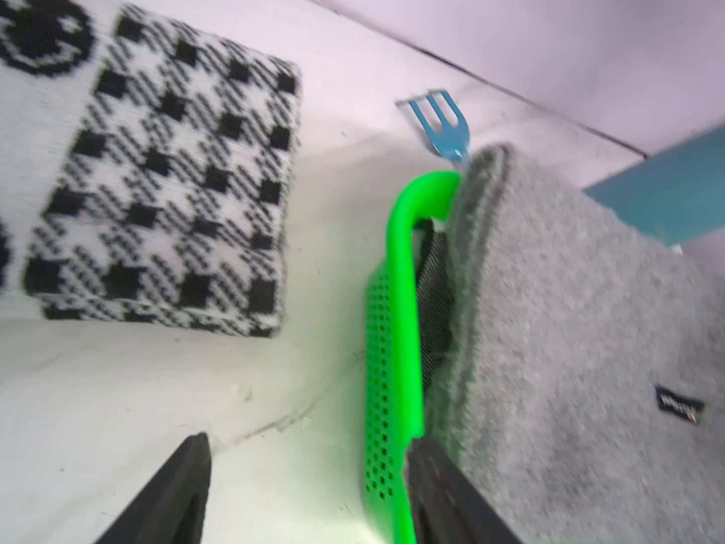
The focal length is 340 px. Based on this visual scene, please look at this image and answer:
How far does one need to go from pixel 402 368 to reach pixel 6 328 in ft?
0.73

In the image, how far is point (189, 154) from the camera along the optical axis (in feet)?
0.70

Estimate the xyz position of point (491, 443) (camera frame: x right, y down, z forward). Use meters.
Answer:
(0.067, 0.085, 0.193)

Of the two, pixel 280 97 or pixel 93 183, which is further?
pixel 280 97

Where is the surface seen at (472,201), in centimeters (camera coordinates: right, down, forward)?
(6.9, -4.3, 23.0)

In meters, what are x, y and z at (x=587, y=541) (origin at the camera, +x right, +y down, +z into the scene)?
(0.124, 0.141, 0.213)

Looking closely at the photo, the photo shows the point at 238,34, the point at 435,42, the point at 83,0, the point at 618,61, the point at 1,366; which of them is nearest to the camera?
the point at 1,366

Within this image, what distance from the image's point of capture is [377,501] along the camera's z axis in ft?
0.73

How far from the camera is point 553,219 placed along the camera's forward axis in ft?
0.79

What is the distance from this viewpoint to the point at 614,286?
260mm

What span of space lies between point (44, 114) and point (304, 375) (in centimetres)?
22.4

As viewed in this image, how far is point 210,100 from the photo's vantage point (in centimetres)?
22.6

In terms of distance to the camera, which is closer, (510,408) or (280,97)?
(510,408)

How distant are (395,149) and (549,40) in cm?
28.7

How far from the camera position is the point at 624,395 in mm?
252

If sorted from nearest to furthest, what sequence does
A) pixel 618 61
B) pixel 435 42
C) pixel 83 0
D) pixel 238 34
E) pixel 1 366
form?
pixel 1 366
pixel 83 0
pixel 238 34
pixel 435 42
pixel 618 61

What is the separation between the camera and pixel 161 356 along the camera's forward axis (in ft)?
0.67

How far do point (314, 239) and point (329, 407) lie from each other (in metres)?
0.13

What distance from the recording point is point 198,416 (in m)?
0.20

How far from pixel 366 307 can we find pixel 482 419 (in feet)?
0.40

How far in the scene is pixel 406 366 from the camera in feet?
0.60

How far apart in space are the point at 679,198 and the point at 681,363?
0.16m

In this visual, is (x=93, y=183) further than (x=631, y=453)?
No
